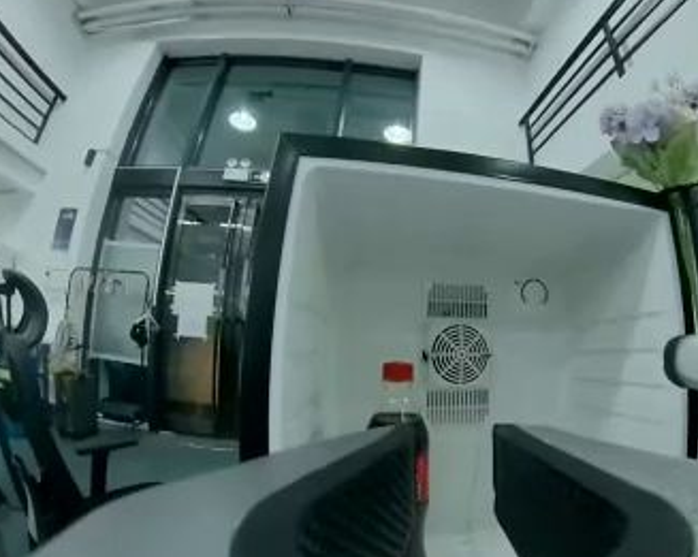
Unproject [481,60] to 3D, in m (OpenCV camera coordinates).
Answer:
(1.414, -2.660, 3.181)

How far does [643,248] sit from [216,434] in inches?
146.65

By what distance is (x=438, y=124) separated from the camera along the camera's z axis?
3026 millimetres

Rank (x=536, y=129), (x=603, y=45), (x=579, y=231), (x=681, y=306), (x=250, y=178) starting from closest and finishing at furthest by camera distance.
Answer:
(x=681, y=306)
(x=579, y=231)
(x=603, y=45)
(x=536, y=129)
(x=250, y=178)

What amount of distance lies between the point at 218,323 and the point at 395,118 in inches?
115.38

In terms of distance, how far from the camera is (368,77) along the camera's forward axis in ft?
12.047

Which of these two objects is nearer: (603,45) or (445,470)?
(445,470)

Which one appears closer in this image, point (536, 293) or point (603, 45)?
point (536, 293)

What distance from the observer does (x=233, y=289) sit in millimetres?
3402

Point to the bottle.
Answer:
(402,419)

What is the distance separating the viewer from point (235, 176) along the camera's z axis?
140.48 inches

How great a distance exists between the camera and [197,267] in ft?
11.459

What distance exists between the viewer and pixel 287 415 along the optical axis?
24.0 cm

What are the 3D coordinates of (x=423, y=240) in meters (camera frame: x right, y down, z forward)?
(0.092, -0.049, 0.396)

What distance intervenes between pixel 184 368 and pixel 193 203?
5.617ft

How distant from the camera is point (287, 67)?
3785 mm

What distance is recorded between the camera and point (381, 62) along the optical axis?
3.532 m

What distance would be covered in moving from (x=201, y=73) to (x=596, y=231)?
493.2 cm
